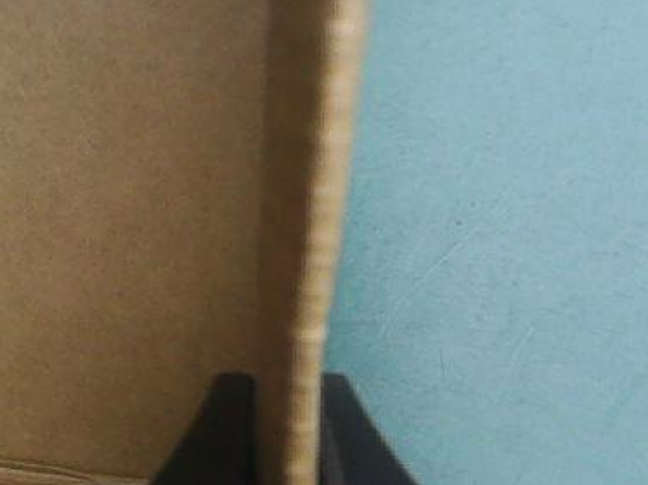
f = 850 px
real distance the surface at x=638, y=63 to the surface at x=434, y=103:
0.08 m
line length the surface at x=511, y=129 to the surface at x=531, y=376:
0.10 m
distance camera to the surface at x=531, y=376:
0.33 m
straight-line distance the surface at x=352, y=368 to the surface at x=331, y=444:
0.23 m
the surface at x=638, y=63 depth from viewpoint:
0.35 m
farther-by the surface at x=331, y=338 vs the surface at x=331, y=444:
0.23 m
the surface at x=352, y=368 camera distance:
0.33 m
